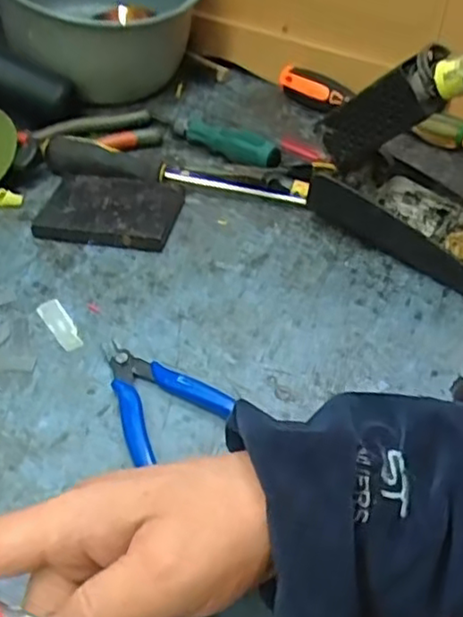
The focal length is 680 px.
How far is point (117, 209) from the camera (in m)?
0.54
